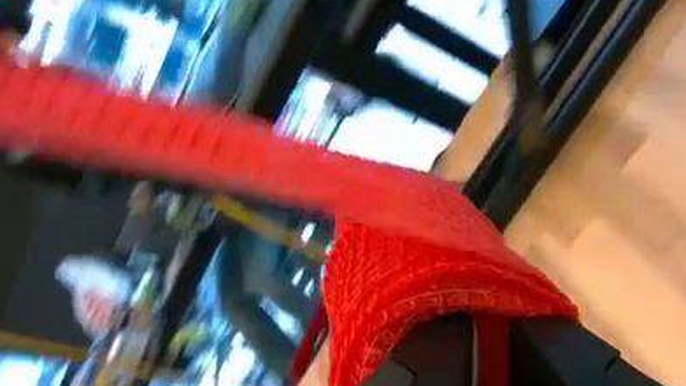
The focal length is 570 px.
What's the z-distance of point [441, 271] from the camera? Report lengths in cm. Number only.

9.3

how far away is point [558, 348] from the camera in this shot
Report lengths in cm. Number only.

7.3

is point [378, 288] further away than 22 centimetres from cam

no

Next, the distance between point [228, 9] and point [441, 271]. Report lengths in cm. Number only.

105.6

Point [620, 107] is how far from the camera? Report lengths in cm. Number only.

47.0

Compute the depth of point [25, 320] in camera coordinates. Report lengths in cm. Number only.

349.7

